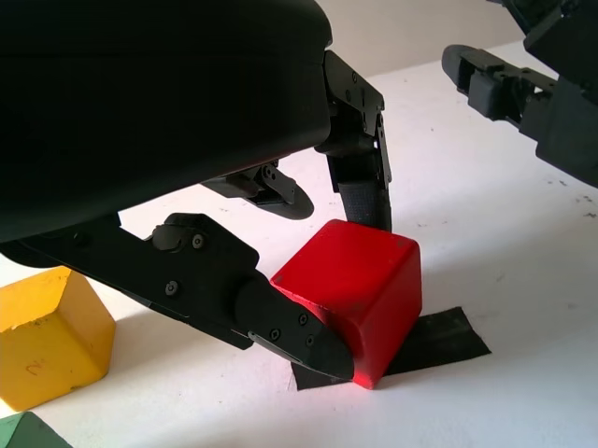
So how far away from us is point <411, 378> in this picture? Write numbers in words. Sixteen centimetres
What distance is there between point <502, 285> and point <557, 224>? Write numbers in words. Seven centimetres
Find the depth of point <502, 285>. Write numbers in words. Nineteen centimetres
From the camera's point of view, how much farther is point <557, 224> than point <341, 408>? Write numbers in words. Seven centimetres
